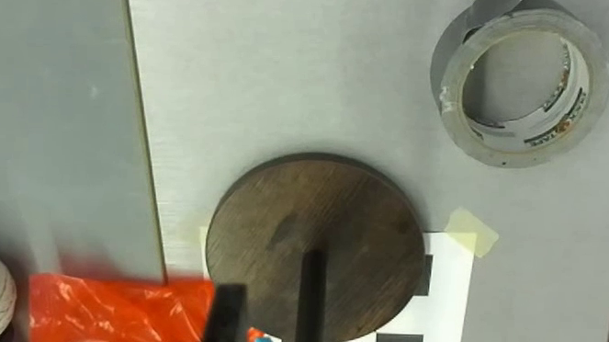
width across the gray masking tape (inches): 4
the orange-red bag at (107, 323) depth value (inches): 21
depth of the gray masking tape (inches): 17
